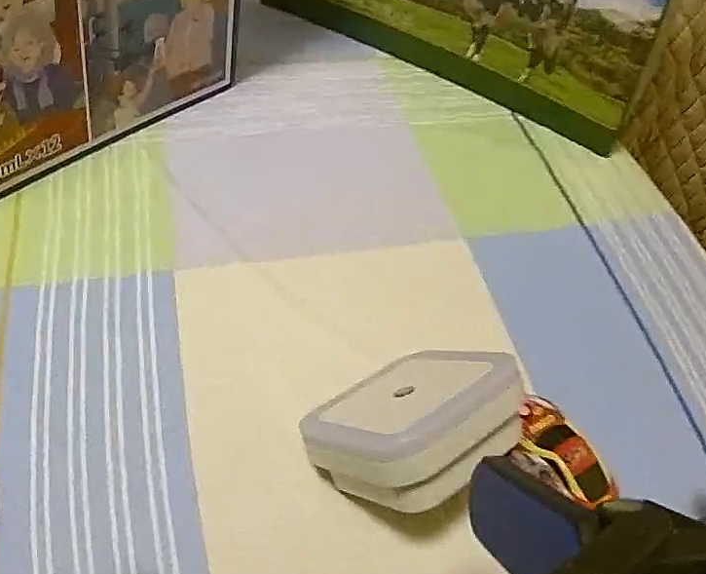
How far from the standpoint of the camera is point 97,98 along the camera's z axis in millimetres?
346

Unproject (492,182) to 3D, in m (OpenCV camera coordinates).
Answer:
(0.079, -0.058, 0.400)

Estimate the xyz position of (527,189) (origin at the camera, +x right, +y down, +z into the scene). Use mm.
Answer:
(100, -54, 402)

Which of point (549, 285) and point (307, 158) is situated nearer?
point (549, 285)

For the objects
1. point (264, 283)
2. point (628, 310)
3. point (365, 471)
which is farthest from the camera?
point (628, 310)

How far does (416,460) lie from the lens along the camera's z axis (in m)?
0.214

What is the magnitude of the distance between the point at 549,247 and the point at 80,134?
0.251 metres

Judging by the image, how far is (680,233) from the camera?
1.319 ft

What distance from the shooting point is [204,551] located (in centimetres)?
23.7

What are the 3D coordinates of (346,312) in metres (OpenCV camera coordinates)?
(-0.003, 0.011, 0.321)

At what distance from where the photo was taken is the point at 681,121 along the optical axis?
68.1 cm

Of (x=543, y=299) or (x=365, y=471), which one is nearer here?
(x=365, y=471)

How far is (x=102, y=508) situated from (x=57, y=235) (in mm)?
143

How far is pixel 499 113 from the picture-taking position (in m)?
0.452

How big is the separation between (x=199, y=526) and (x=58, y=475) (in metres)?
0.056

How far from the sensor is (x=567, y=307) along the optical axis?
346 millimetres

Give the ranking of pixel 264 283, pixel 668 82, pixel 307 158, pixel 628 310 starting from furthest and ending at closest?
pixel 668 82, pixel 307 158, pixel 628 310, pixel 264 283

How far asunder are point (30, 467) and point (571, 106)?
1.189ft

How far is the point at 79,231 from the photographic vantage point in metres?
0.326

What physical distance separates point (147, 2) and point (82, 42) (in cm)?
4.1

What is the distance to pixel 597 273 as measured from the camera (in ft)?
1.201

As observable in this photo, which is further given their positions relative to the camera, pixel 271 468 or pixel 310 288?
pixel 310 288

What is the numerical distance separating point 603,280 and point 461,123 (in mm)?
137
